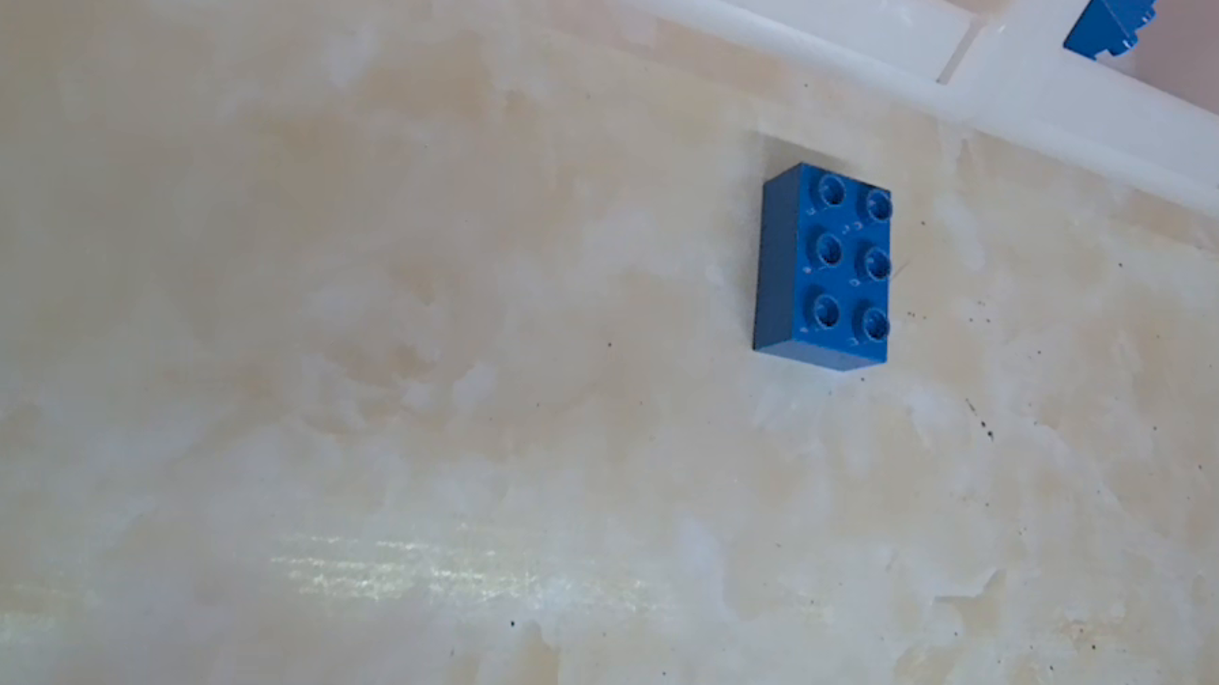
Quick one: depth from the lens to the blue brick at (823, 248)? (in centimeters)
roughly 25.0 cm
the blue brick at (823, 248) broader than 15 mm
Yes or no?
yes
